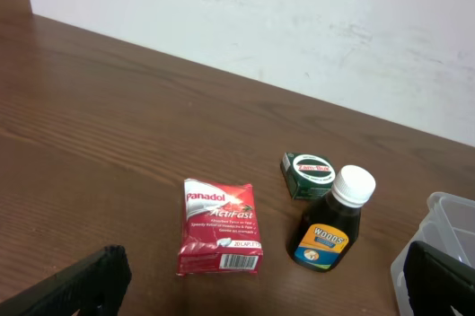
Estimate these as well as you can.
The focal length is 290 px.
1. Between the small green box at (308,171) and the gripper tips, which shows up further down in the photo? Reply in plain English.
The gripper tips are further down in the photo.
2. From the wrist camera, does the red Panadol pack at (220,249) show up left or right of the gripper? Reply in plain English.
Left.
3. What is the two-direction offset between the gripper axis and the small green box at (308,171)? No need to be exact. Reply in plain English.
Shift 0.06 m right and 0.10 m down.
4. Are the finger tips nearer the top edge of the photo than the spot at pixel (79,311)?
Yes.
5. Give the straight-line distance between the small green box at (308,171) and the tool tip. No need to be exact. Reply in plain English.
0.27 m from the fingertips.
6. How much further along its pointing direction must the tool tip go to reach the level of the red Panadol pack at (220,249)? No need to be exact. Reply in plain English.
0.11 m or so.
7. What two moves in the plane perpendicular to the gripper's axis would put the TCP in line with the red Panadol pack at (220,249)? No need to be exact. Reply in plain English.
Move 0.03 m left and 0.10 m down.
